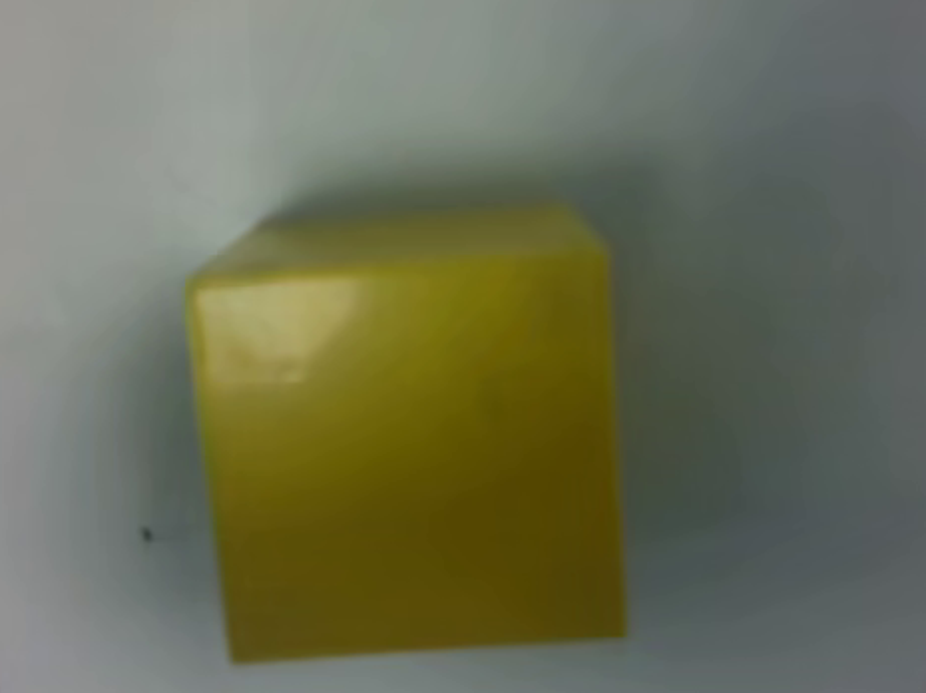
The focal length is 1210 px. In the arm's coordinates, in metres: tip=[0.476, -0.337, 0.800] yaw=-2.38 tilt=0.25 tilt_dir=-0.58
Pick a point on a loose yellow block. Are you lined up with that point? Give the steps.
Loose yellow block: at (409, 437)
Spot straight below the gripper: (437, 651)
Gap right in the picture ≈ -0.003 m
Gap up in the picture ≈ 0.021 m
Picture right, in the arm's axes = (cos(yaw), sin(yaw)) = (cos(-2.38), sin(-2.38)) = (-0.724, -0.690)
Picture up, in the arm's axes = (-sin(yaw), cos(yaw)) = (0.690, -0.724)
Move = gap right × picture right + gap up × picture up = -0.003 × (-0.724, -0.690) + 0.021 × (0.690, -0.724) = (0.017, -0.013) m
Goal = tip + move = (0.476, -0.337) + (0.017, -0.013) = (0.493, -0.350) m
Distance to move = √(0.017² + (-0.013)²) = 0.021 m
Lined up (within 0.02 m)? 0.021 ≥ 0.02, so no
